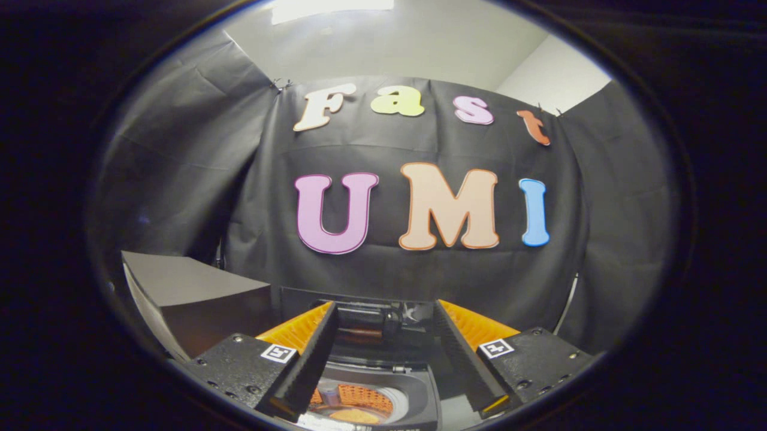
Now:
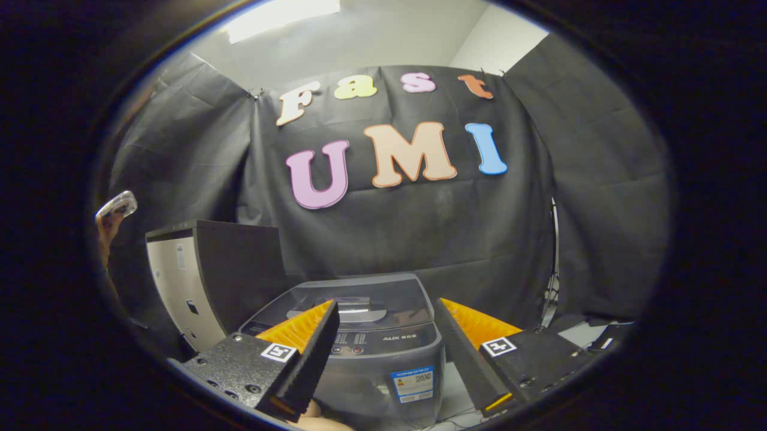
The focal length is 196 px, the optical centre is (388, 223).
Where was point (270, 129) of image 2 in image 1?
[286, 133]
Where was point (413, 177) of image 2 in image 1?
[450, 242]
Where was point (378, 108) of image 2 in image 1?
[422, 135]
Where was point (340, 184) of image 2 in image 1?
[357, 231]
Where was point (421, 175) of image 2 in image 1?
[459, 240]
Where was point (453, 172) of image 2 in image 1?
[495, 241]
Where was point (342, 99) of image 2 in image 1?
[379, 113]
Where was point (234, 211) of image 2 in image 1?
[226, 227]
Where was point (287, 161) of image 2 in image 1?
[297, 183]
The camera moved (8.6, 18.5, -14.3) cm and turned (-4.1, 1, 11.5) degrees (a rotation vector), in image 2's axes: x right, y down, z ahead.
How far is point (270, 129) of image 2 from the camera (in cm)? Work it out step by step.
In image 1: (286, 133)
Lens distortion: too large to triangulate
Estimated depth ~ 81.1 cm
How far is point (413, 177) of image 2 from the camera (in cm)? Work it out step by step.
In image 1: (450, 242)
Lens distortion: too large to triangulate
Estimated depth ~ 72.5 cm
